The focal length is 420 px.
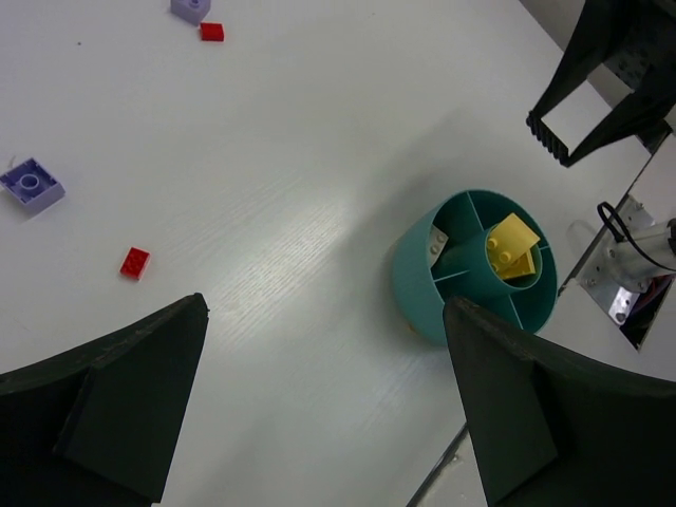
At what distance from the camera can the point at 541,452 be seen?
0.077 m

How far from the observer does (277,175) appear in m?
0.435

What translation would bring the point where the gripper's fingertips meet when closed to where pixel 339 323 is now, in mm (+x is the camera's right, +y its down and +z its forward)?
(4, 51, 263)

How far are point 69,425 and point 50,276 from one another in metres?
0.324

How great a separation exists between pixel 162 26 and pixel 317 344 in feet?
1.229

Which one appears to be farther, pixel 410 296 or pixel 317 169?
pixel 317 169

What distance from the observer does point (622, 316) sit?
543mm

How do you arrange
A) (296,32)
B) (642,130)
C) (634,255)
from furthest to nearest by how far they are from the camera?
(634,255) → (296,32) → (642,130)

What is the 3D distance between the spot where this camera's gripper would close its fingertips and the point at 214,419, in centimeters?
25.6

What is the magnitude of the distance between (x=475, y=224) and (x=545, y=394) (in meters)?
0.336

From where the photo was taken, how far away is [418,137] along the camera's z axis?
51.7 centimetres

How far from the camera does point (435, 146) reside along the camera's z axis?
1.716 feet

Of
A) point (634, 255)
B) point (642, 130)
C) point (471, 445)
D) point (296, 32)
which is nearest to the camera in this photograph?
point (642, 130)

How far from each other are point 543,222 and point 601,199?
13.3 cm

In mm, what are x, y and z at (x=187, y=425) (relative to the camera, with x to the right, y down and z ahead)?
(-128, 142, 342)

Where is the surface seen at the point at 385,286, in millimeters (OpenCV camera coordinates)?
(46, 35, 441)

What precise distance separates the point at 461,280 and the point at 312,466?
0.214 m

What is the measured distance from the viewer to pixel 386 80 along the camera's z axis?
52.6cm

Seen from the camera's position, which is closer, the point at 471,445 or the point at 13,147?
the point at 13,147

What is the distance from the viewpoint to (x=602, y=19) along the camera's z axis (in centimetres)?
30.2

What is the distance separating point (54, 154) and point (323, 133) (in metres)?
0.263

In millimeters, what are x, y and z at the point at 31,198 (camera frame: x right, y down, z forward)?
(-259, -46, 341)

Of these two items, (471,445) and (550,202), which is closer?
(471,445)

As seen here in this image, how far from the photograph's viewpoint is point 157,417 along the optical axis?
11.1 cm

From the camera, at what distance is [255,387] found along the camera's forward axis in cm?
36.8

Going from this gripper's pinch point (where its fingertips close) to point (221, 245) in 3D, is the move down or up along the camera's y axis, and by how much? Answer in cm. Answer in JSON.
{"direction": "up", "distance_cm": 2.6}

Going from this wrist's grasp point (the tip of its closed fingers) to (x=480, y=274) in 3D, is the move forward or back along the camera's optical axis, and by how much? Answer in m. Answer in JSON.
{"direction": "forward", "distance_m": 0.210}
